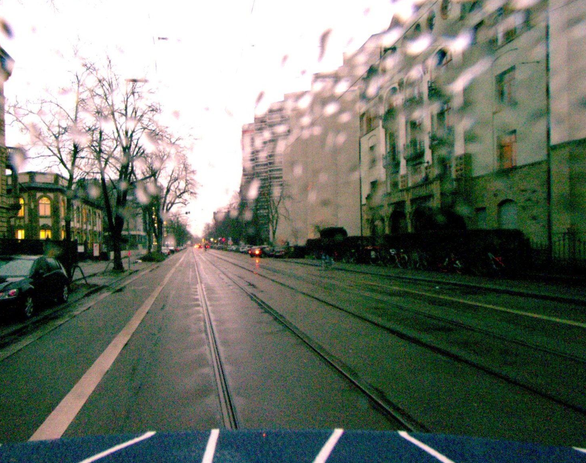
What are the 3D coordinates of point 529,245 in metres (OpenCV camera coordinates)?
(11.62, 0.81, 21.88)

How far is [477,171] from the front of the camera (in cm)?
2531

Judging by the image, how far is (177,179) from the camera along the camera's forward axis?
51.8m

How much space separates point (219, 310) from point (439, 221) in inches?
595

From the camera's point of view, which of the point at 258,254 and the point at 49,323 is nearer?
the point at 49,323

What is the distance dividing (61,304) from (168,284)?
562 centimetres

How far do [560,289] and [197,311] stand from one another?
11.0m

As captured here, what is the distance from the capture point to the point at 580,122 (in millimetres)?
19691

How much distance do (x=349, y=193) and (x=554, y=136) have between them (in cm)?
2624

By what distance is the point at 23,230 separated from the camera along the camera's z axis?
112 ft

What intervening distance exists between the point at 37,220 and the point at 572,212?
137ft

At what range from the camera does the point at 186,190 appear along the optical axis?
1889 inches

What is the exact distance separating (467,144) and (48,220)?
37904 mm

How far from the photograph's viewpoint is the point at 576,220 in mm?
19654

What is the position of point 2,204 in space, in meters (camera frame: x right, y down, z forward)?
(-21.67, -2.05, 23.31)

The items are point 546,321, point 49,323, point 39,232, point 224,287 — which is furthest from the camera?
point 39,232

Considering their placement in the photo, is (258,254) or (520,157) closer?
(520,157)

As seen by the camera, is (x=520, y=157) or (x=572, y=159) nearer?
(x=572, y=159)

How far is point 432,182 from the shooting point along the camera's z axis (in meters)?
25.9

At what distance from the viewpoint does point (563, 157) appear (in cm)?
2013

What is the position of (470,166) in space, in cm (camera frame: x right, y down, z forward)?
(1031, -389, 2546)

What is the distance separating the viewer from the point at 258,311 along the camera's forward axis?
29.4 ft

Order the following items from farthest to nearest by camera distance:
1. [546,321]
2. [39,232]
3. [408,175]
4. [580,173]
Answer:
1. [39,232]
2. [408,175]
3. [580,173]
4. [546,321]
